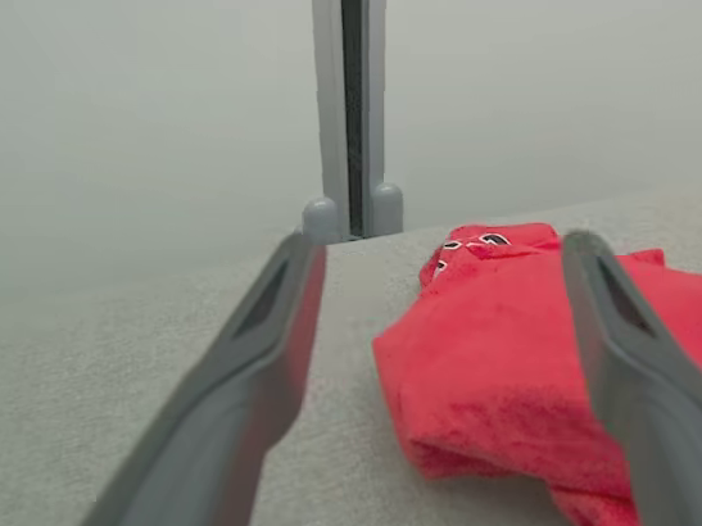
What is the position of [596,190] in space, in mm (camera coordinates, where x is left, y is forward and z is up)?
(-367, 887, 111)

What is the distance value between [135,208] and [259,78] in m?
0.200

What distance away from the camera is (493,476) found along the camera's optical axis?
0.794ft

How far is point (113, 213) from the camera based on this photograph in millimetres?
732

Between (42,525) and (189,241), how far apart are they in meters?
0.540

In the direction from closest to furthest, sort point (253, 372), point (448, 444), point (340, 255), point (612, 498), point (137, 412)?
point (253, 372) → point (612, 498) → point (448, 444) → point (137, 412) → point (340, 255)

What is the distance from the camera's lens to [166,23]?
2.116 ft

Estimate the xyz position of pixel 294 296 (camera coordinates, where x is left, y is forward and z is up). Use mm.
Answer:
(7, 88, -5)

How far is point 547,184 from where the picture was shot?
867 mm

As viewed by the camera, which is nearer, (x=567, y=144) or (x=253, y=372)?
(x=253, y=372)

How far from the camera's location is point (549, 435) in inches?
7.41

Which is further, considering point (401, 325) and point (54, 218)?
point (54, 218)

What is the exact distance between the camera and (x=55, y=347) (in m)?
0.353

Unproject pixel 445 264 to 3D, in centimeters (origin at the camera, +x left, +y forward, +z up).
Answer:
(-4.9, 31.8, -0.1)

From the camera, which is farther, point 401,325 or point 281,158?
point 281,158

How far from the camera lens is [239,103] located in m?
0.701

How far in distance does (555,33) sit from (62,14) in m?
0.540

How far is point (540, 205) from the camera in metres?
0.875

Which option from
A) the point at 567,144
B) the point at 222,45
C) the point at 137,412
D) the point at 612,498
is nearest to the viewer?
the point at 612,498

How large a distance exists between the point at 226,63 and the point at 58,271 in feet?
0.981

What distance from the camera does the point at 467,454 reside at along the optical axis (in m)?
0.205

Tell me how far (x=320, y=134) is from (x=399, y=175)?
0.410ft

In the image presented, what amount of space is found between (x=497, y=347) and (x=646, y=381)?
5.97 inches
